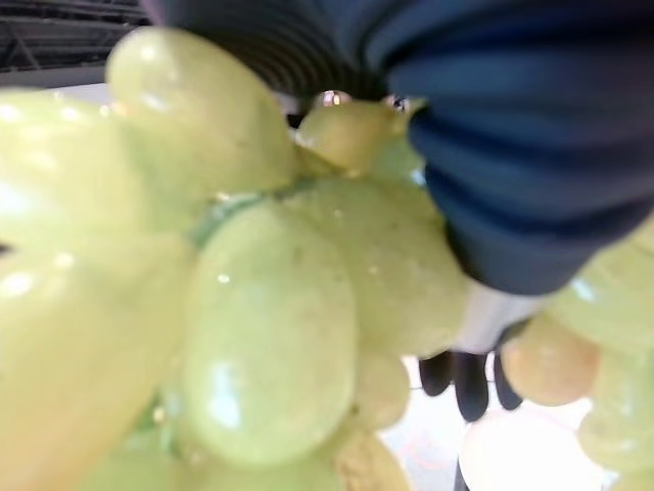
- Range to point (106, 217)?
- 5.4 cm
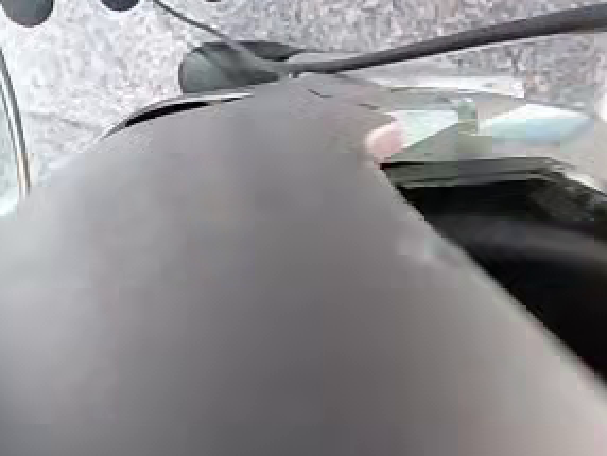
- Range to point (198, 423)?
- 7.5 cm
